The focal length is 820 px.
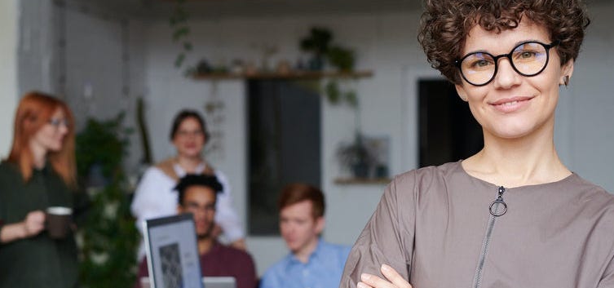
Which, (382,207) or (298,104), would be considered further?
(298,104)

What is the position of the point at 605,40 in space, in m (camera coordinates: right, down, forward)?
(2.40, -0.83, 6.65)

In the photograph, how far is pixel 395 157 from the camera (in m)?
6.93

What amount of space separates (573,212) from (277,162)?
5.97m

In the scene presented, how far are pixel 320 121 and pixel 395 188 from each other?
5.67 meters

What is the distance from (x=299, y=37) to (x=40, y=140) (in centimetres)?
401

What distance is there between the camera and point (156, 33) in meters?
7.33

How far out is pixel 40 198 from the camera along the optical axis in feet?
10.6

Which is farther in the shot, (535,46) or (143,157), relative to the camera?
(143,157)

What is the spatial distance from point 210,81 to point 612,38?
3.36 meters

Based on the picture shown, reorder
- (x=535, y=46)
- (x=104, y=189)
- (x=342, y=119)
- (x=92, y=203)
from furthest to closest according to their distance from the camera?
1. (x=342, y=119)
2. (x=104, y=189)
3. (x=92, y=203)
4. (x=535, y=46)

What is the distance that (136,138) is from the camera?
23.3 feet

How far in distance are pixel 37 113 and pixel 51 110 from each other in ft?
0.18

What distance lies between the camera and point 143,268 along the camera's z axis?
343 cm

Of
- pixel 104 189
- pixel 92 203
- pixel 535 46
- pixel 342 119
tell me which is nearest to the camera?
pixel 535 46

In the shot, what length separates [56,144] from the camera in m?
3.28

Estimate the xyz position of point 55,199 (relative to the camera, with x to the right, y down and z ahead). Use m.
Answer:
(-1.03, 0.23, 3.31)

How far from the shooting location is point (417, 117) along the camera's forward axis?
6965mm

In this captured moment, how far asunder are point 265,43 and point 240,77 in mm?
368

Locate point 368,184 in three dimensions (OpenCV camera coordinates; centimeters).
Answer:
(52, 34, 692)

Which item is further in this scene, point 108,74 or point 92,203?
point 108,74

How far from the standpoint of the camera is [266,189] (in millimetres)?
7288

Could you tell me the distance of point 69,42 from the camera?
6.07 meters
